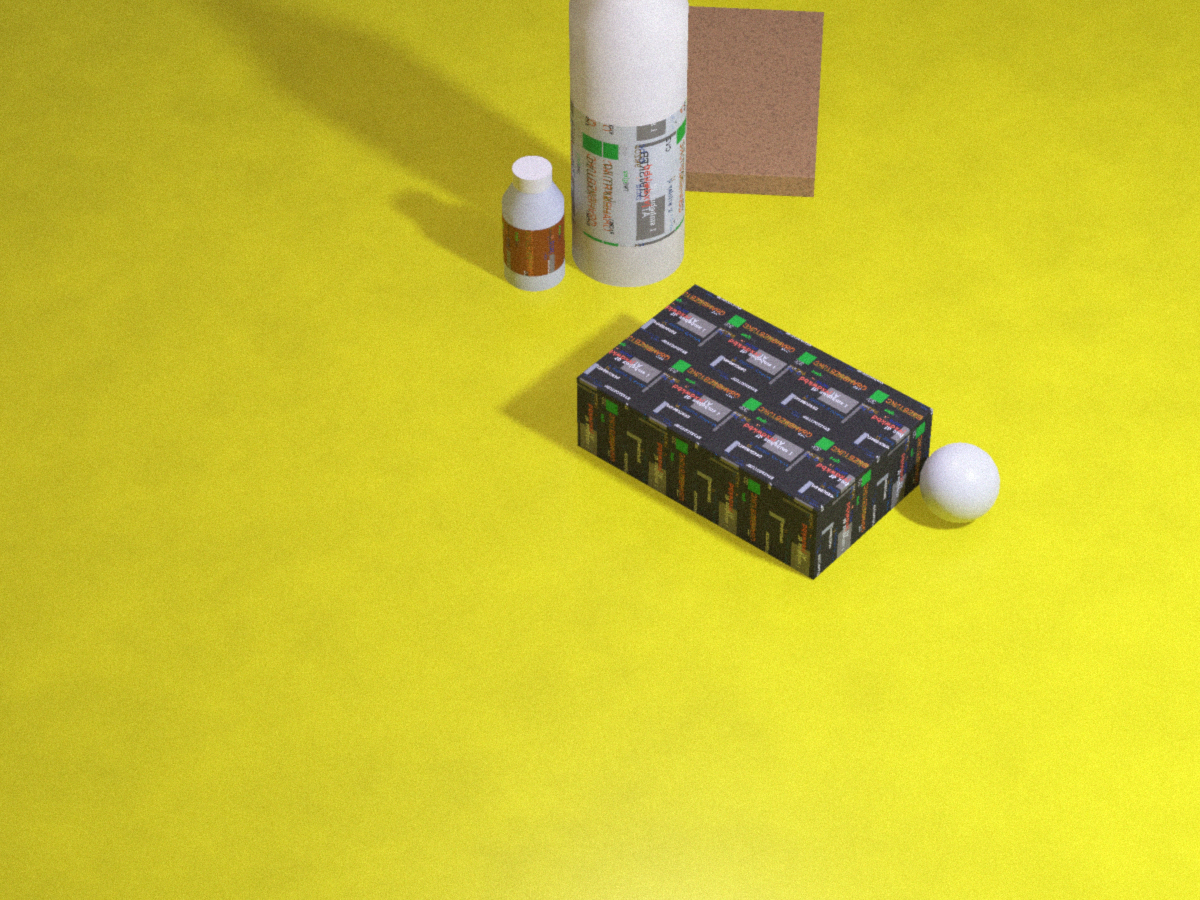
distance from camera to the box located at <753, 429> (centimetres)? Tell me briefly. Depth: 221 cm.
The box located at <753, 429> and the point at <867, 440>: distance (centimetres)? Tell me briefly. Around 8 cm.
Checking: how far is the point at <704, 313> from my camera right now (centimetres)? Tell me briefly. 230 cm from the camera.
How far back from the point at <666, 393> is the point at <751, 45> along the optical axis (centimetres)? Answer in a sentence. It's 39 cm deeper.
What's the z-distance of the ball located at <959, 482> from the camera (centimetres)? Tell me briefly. Close to 220 cm.
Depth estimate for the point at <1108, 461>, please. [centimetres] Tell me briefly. 229 cm, roughly.
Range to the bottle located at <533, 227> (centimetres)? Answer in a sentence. I'd say 239 cm.
